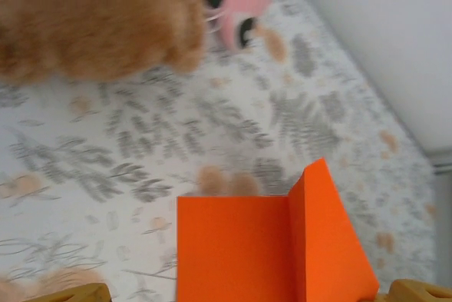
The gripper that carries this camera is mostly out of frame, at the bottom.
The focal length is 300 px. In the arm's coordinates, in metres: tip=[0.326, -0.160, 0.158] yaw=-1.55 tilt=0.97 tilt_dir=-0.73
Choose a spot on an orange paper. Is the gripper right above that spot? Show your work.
Orange paper: at (275, 273)
Going straight down, the gripper lands at: (90, 272)
Offset right in the image ≈ 0.116 m
Offset up in the image ≈ -0.005 m
Image right, in the arm's axes = (cos(yaw), sin(yaw)) = (cos(-1.55), sin(-1.55)) = (0.021, -1.000)
Image up, in the arm's axes = (-sin(yaw), cos(yaw)) = (1.000, 0.021)
Move = offset right × image right + offset up × image up = 0.116 × (0.021, -1.000) + (-0.005) × (1.000, 0.021) = (-0.003, -0.116) m
Target = tip + move = (0.326, -0.160) + (-0.003, -0.116) = (0.323, -0.276) m
Distance to move = √((-0.003)² + (-0.116)²) = 0.116 m
Lined up (within 0.02 m)? 0.116 ≥ 0.02, so no
